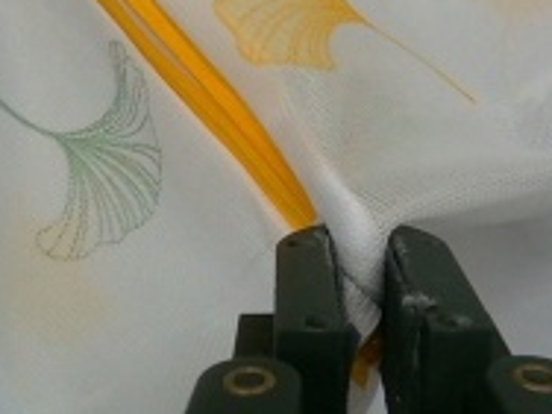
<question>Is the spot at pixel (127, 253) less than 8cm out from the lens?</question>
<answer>No</answer>
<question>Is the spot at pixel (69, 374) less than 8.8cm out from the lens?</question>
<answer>No</answer>
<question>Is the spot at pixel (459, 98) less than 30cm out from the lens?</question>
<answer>Yes</answer>
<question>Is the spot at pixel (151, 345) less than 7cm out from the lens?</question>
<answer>No</answer>
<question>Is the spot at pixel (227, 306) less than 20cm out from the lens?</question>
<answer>Yes</answer>
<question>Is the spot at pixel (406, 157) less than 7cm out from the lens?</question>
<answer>No</answer>
